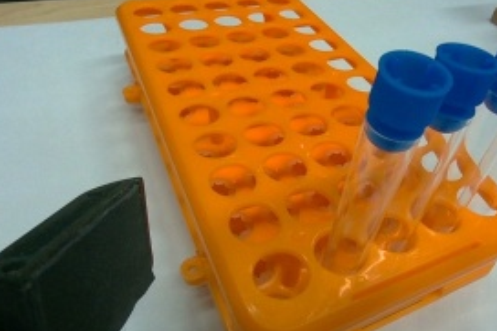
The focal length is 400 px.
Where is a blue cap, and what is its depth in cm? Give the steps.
Location: (412, 85)
Endpoints: (378, 146), (424, 55)
Span in pixels = sqrt((424 - 378)^2 + (146 - 55)^2) = 102 px
Physical span: about 2.2 cm
Distance = focal length * physical span / span in pixels = 400 * 2.2 / 102 = 8.6 cm
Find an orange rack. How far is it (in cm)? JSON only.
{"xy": [251, 88], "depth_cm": 20.3}
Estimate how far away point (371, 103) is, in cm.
8.9
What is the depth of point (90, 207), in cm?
7.4
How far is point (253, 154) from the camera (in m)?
0.168
